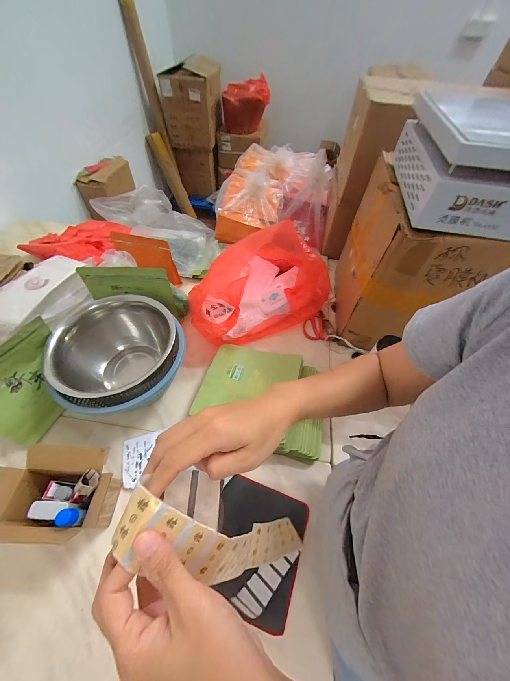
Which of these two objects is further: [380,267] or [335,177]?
[335,177]

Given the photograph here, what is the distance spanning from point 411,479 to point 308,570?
0.398 m

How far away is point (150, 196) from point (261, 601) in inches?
57.27

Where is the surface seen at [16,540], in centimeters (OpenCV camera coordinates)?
(-36.5, 30.6, 39.0)

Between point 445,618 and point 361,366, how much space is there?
0.773 feet

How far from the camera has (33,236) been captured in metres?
1.063

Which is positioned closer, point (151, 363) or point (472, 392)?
point (472, 392)

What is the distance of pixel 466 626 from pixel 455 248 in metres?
0.523

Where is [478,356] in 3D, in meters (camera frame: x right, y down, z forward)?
(0.173, 0.012, 0.198)

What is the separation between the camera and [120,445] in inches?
24.59

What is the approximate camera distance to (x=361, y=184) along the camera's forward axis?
884 mm

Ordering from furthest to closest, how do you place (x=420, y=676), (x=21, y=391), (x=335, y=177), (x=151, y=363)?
(x=335, y=177)
(x=151, y=363)
(x=21, y=391)
(x=420, y=676)

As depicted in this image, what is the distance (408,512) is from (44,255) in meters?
1.228

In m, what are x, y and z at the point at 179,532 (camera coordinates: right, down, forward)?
(-0.057, 0.145, 0.193)

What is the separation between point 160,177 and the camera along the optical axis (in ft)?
6.986

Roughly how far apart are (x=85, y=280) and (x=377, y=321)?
0.765m

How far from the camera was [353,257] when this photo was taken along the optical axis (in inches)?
29.22

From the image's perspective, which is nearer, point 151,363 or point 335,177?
point 151,363

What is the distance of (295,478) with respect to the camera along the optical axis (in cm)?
57.2

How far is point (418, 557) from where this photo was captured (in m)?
0.210

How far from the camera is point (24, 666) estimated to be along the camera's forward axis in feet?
1.337

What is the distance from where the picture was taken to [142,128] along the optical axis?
5.972ft

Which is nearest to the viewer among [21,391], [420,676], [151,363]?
[420,676]
